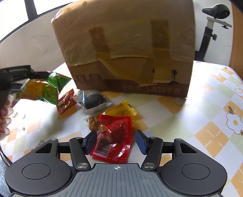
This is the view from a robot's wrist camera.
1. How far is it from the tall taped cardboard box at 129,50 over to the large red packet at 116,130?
approx 143 millimetres
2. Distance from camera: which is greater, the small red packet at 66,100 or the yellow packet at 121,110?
The more distant is the small red packet.
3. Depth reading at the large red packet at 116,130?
Maybe 182 millimetres.
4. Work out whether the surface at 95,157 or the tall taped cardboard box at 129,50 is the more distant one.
The farther one is the tall taped cardboard box at 129,50.
